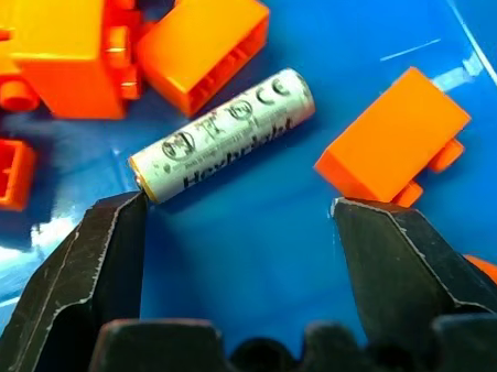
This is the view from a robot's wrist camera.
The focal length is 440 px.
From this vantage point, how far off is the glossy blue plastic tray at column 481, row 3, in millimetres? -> Approx. 117 millimetres
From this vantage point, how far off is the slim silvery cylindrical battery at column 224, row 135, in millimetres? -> Approx. 100 millimetres
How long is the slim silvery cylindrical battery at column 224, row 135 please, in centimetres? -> Approx. 4.6 centimetres
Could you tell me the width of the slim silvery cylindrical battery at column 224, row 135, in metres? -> Approx. 0.013 metres
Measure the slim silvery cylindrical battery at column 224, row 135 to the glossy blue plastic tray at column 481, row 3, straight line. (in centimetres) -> Approx. 8.2 centimetres
